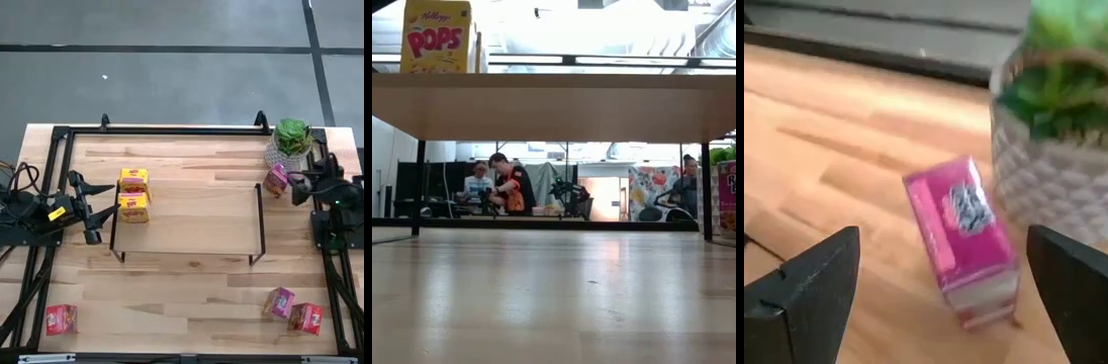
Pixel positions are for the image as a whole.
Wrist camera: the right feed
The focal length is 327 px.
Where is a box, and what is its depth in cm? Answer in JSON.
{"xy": [962, 237], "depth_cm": 16.3}
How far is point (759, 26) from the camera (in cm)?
59.6
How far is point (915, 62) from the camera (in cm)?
43.0
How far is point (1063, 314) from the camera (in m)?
0.084
